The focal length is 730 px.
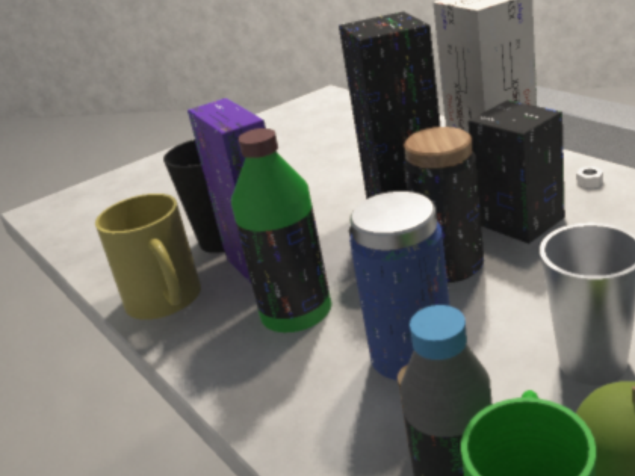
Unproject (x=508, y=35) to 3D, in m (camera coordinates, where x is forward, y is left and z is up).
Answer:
(0.726, -0.198, 0.211)

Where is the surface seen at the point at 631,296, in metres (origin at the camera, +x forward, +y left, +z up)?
(0.482, -0.213, -0.040)

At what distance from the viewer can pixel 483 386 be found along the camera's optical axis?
1.317 feet

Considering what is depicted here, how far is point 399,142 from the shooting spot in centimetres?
70.3

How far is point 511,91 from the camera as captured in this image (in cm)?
75.6

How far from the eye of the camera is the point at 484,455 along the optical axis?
39.7cm

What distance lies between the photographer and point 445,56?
77.0cm

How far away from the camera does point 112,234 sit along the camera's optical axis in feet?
2.182

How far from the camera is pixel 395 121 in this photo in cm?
69.1

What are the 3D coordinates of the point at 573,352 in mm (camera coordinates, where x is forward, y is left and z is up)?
(517, -184, -82)

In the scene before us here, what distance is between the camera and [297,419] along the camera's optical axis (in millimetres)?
559

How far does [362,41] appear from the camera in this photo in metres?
0.647
